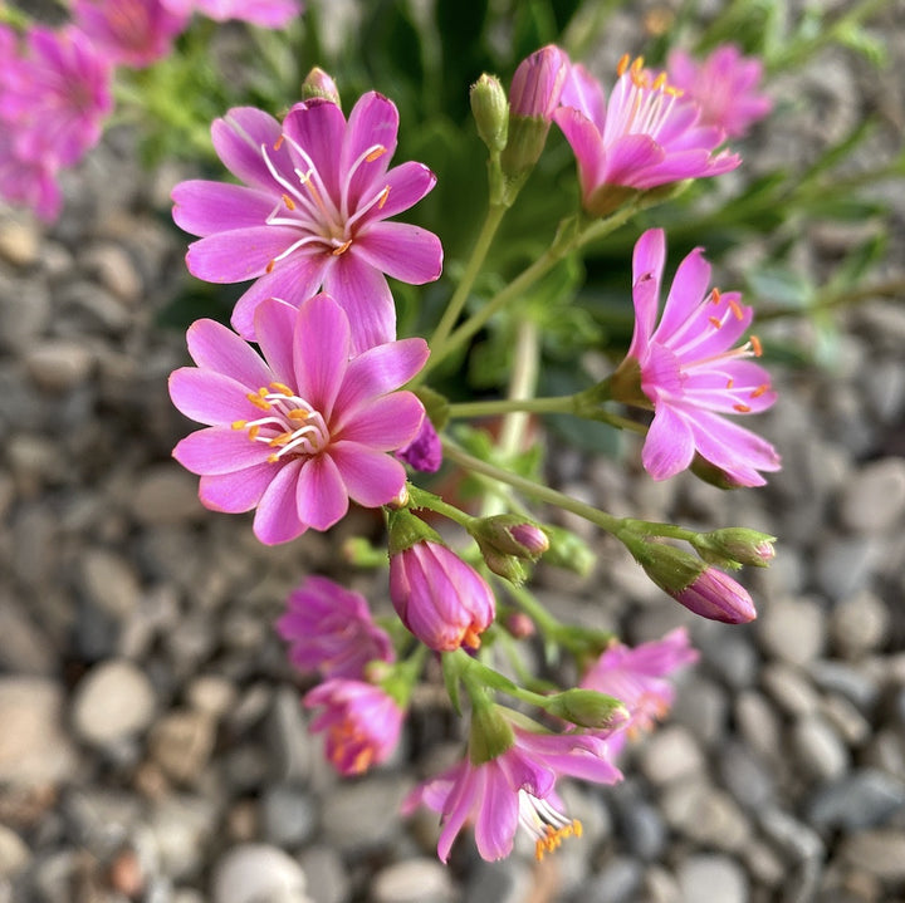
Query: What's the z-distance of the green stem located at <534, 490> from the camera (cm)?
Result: The depth is 14.2 centimeters.
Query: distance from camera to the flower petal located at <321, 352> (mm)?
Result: I'd say 132 millimeters.
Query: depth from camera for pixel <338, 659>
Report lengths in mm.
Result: Looks like 166 millimeters.
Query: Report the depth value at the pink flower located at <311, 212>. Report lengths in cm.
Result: I'd estimate 14.1 centimeters.
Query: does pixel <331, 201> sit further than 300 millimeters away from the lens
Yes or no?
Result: no
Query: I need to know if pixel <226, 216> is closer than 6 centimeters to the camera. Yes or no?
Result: no
